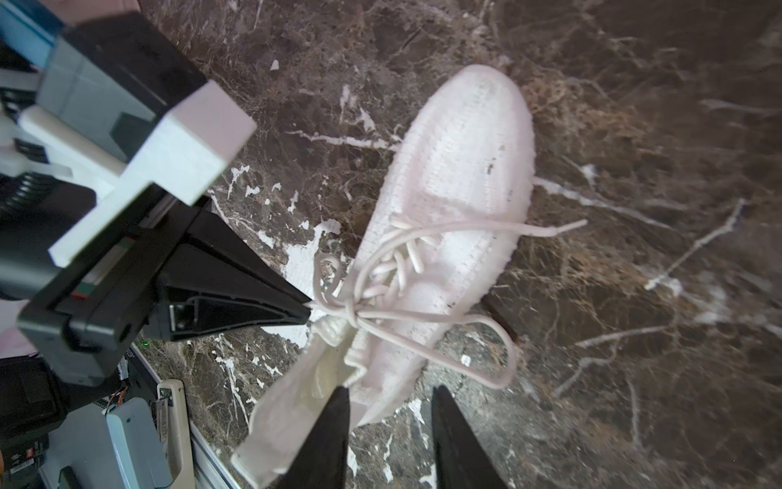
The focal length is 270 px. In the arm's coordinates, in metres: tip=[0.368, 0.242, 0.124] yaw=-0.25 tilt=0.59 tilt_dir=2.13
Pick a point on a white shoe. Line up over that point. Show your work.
White shoe: at (441, 236)
Spot straight below the gripper: (444, 326)
Gap right in the picture ≈ -0.003 m
Gap up in the picture ≈ 0.051 m
Picture right, in the arm's axes = (cos(yaw), sin(yaw)) = (cos(-0.25), sin(-0.25)) = (0.969, -0.247)
Picture up, in the arm's axes = (-sin(yaw), cos(yaw)) = (0.247, 0.969)
Move = gap right * picture right + gap up * picture up = -0.003 * (0.969, -0.247) + 0.051 * (0.247, 0.969) = (0.010, 0.050) m
Goal = tip + move = (0.368, 0.242) + (0.010, 0.050) = (0.378, 0.292) m
Length of the move = sqrt(0.010^2 + 0.050^2) = 0.051 m
Lined up before the move (within 0.02 m)? 0.051 >= 0.02, so no
